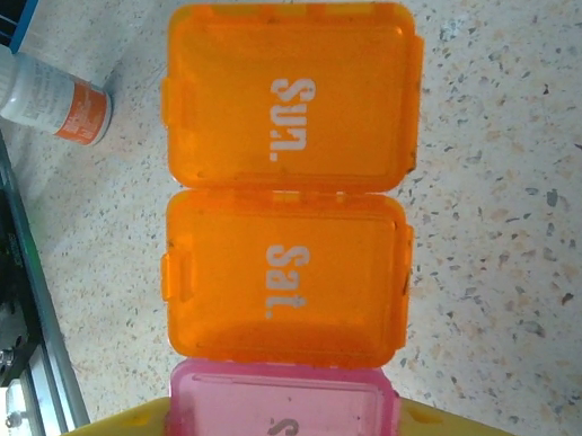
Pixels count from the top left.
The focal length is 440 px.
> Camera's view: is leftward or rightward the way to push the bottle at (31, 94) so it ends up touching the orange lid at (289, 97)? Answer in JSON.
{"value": "rightward"}
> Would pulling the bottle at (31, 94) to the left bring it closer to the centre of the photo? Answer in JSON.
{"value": "no"}
